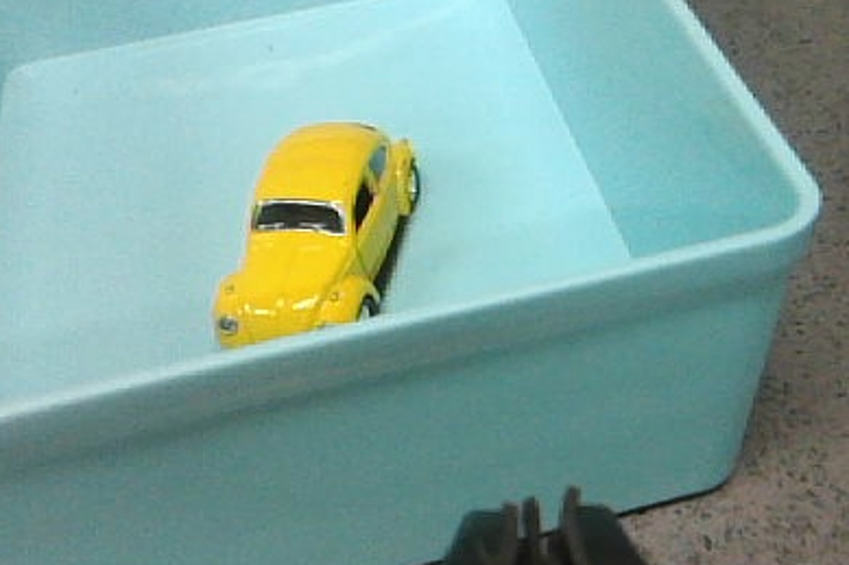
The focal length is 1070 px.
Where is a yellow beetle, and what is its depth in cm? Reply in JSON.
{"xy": [339, 184], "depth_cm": 33.7}
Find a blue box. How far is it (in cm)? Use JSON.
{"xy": [81, 42], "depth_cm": 47.3}
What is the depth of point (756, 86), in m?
0.43
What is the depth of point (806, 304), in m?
0.35
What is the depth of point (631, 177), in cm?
34.5
